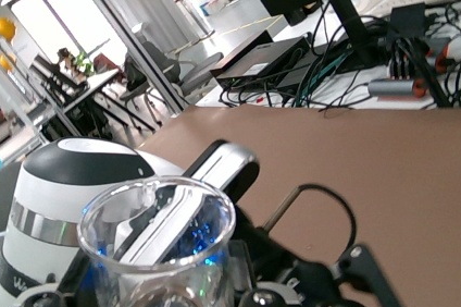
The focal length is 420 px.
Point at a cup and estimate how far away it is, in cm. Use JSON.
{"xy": [154, 234], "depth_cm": 16.1}
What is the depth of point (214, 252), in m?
0.13
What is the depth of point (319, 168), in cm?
65.6
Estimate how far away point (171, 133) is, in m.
1.25
